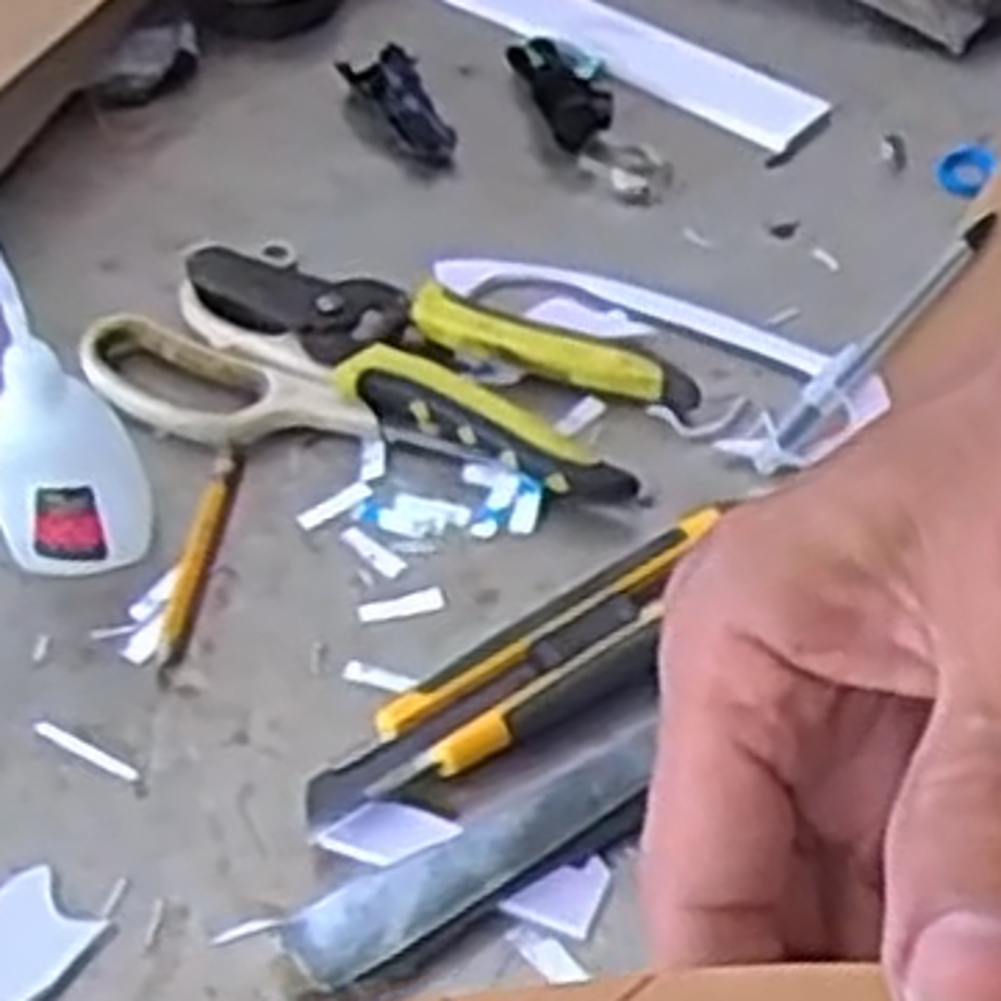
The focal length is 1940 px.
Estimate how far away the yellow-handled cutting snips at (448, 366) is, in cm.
63.1
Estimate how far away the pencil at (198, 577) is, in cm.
58.8
